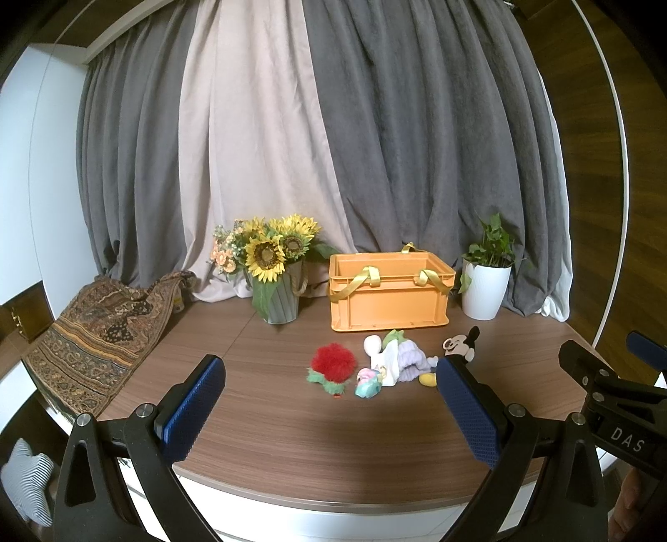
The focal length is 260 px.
When passing the mouse doll over to the red fuzzy toy, does the object travel rightward in the photo? no
If a sideways scanning beam hits the mouse doll after the red fuzzy toy, is it travelling toward the left or right? right
